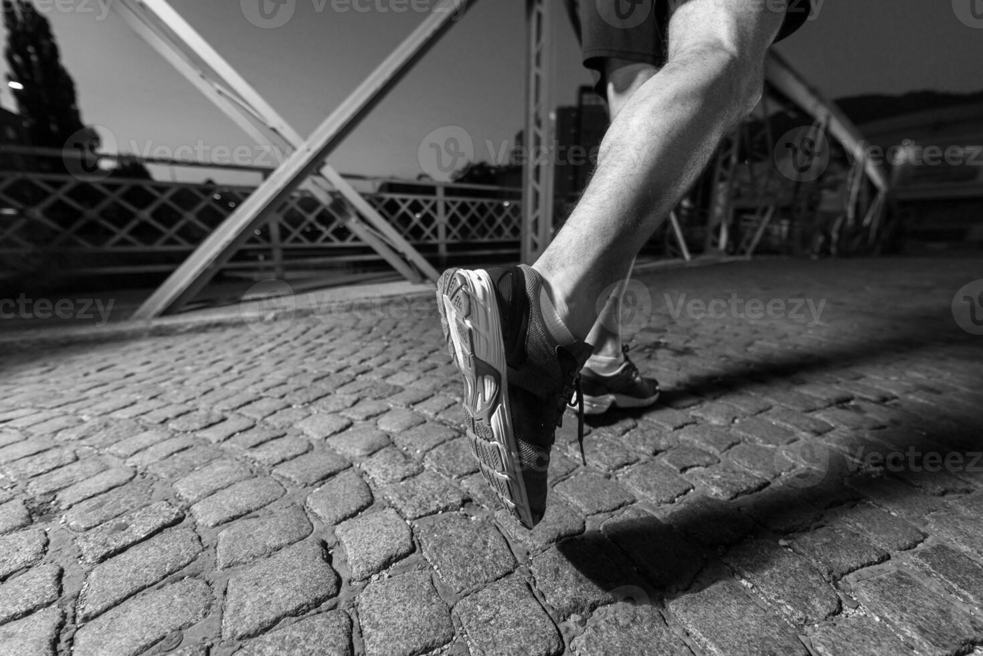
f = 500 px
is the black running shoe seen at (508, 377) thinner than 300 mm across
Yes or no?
Yes.
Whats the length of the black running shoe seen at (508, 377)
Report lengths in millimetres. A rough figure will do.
264 mm.
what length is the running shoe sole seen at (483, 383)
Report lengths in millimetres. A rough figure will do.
267 mm.
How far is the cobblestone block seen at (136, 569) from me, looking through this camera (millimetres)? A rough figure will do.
543 mm.
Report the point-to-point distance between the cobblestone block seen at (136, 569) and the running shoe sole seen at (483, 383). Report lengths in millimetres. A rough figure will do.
427 mm.
